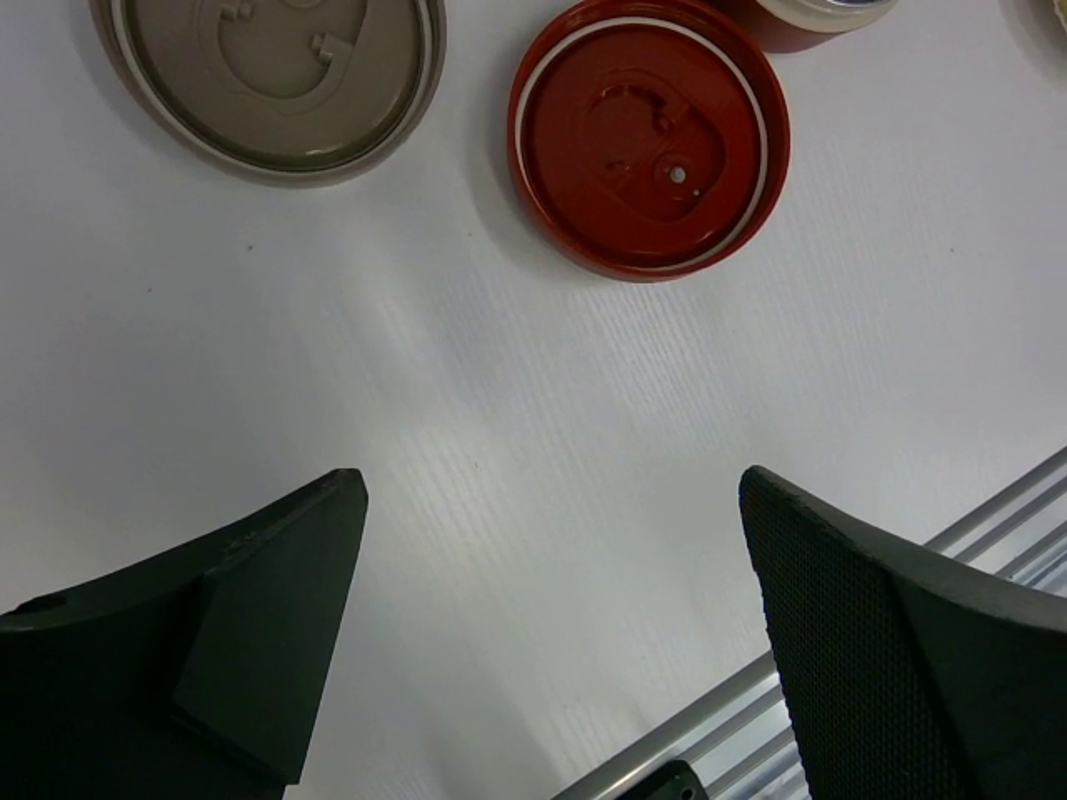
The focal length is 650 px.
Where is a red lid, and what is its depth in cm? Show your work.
Location: (651, 125)
Edges: (509, 140), (787, 140)
Apparent span = 787 − 509 = 278 px
Real span ≈ 11.5 cm
Depth = focal length × real span / apparent span = 650 × 11.5 / 278 = 26.9 cm
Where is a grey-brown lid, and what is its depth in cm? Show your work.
Location: (305, 90)
Edges: (137, 90), (432, 90)
Apparent span = 432 − 137 = 295 px
Real span ≈ 10.2 cm
Depth = focal length × real span / apparent span = 650 × 10.2 / 295 = 22.5 cm
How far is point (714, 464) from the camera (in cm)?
33.0
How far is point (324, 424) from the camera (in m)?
0.27
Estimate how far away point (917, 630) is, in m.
0.08
